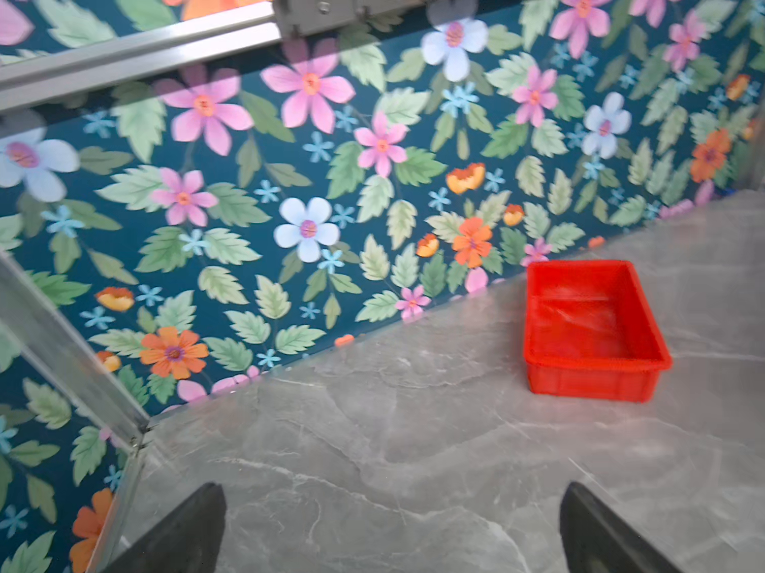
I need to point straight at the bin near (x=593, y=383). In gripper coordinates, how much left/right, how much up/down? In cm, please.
right: 20.8 cm; down: 15.0 cm
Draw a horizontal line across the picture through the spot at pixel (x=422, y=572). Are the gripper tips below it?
no
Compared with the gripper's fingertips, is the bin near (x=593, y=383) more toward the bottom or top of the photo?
top
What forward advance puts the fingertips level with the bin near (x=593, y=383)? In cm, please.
approximately 23.0 cm
